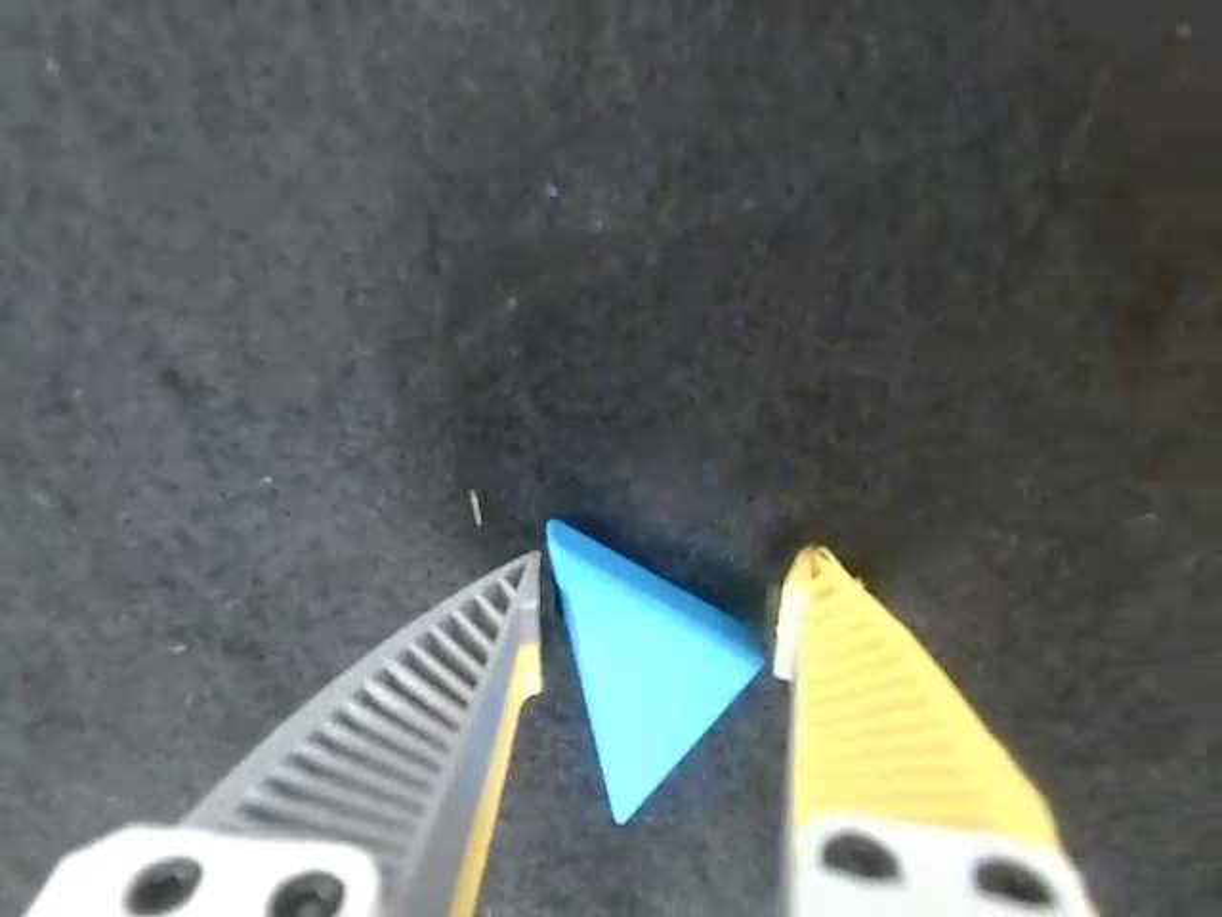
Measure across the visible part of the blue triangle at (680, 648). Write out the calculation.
Real span ≈ 2.3 cm
Edges: (580, 674), (748, 632)
Span in pixels = √((748 − 580)² + (674 − 632)²) = 173 px
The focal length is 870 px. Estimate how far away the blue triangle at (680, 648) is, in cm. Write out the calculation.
Depth = focal length × real span ÷ span in pixels = 870 × 2.3 ÷ 173 = 11.6 cm
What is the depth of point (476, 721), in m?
0.093
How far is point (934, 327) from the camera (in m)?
0.100
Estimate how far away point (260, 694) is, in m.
0.122
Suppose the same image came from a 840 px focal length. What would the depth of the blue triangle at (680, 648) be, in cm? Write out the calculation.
Depth = focal length × real span ÷ span in pixels = 840 × 2.3 ÷ 173 = 11.2 cm
